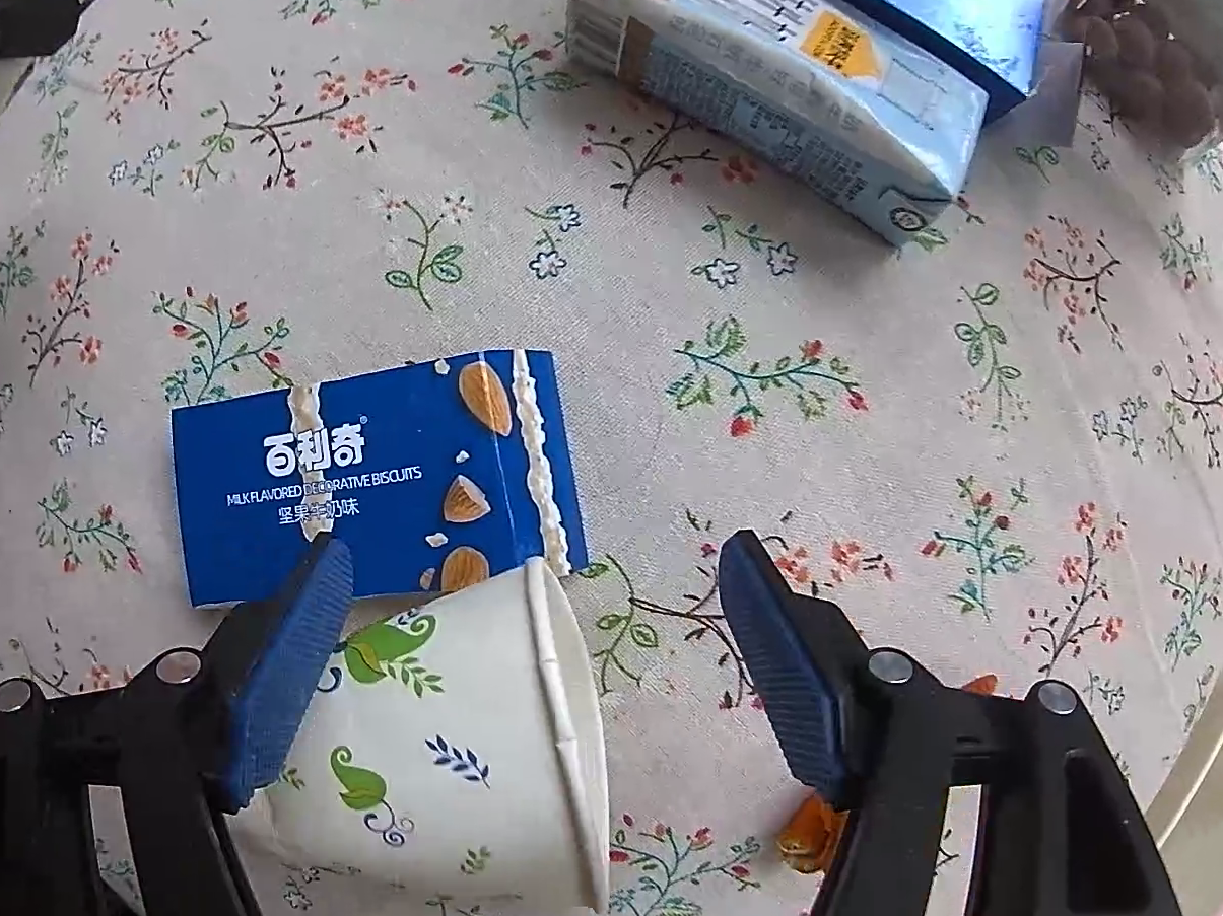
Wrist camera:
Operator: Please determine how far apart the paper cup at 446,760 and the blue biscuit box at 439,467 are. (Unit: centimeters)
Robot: 6.9 cm.
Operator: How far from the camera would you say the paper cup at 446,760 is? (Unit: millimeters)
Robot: 94 mm.
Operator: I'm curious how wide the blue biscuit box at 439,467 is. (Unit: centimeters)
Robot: 5.3 cm.
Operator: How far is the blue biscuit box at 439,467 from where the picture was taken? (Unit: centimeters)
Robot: 14.4 cm.
